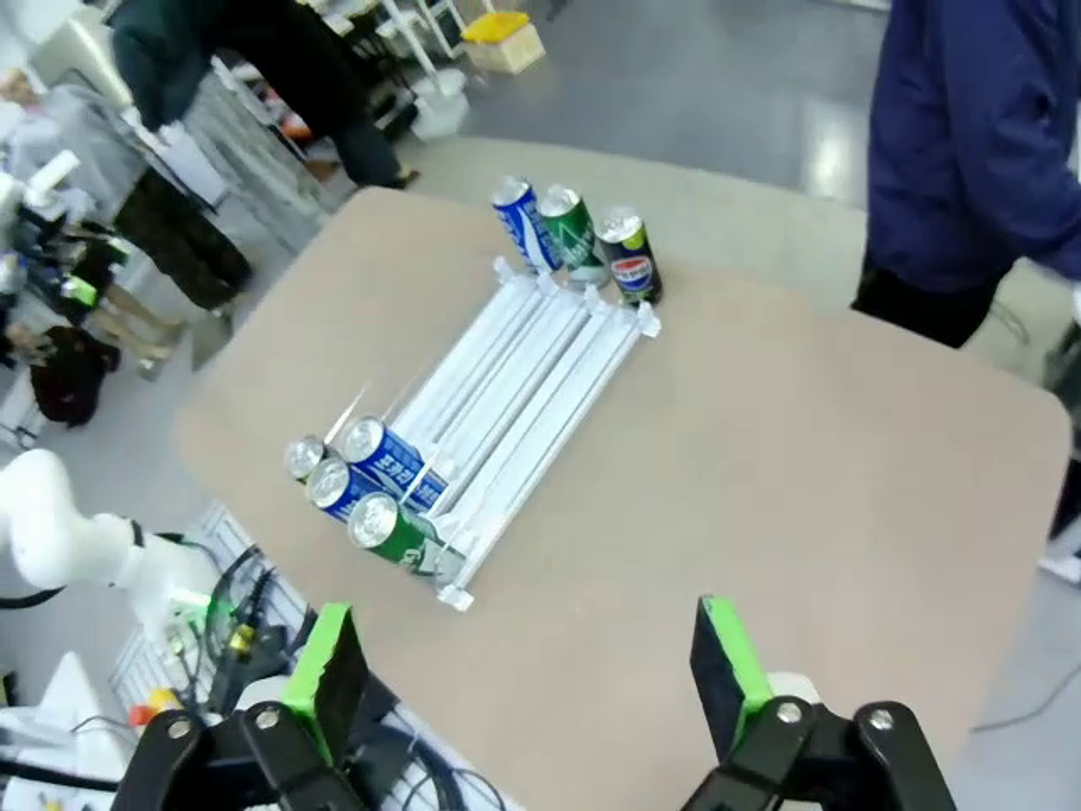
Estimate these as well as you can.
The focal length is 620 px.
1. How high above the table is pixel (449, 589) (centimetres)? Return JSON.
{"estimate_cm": 1.7}
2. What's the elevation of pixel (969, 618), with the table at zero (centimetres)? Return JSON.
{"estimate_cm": 0.0}
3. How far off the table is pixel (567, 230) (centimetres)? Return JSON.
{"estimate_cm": 10.2}
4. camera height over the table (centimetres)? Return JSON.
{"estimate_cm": 54.7}
